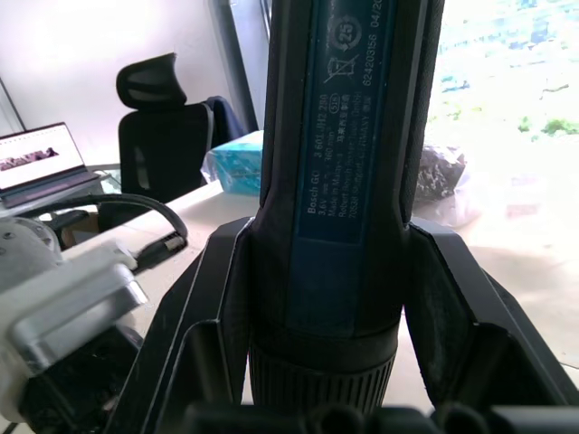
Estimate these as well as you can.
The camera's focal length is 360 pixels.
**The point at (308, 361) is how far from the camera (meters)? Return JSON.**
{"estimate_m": 0.079}

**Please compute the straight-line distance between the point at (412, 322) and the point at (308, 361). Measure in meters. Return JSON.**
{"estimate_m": 0.025}

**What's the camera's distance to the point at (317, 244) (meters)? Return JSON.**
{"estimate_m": 0.072}

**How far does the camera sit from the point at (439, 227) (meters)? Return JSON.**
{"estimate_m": 0.078}

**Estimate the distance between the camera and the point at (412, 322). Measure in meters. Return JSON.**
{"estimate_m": 0.079}

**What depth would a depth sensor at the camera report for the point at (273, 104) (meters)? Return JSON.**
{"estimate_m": 0.070}

